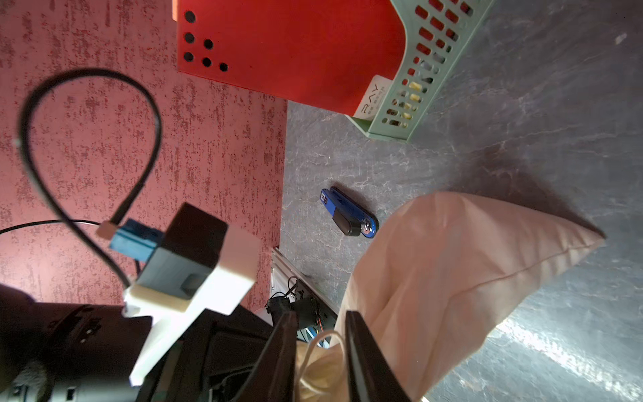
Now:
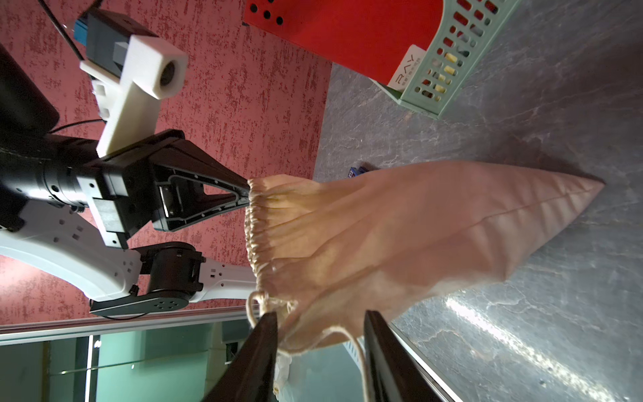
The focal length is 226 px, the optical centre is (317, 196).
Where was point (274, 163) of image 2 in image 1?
[239, 182]
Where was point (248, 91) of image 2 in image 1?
[199, 109]
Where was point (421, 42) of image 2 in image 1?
[385, 73]
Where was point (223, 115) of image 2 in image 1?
[172, 139]
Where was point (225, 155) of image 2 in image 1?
[181, 183]
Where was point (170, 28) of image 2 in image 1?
[90, 45]
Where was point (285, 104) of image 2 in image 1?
[243, 118]
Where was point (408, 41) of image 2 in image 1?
[372, 71]
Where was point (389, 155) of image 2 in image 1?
[360, 177]
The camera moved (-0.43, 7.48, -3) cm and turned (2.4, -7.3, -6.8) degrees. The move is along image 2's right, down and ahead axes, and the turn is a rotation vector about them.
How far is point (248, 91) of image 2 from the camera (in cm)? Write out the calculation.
In image 1: (199, 109)
Lens distortion: small, but non-square pixels can throw off triangulation
Depth by eye ≈ 72.0 cm
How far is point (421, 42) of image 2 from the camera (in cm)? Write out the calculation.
In image 1: (385, 73)
Lens distortion: small, but non-square pixels can throw off triangulation
Depth by eye ≈ 31.2 cm
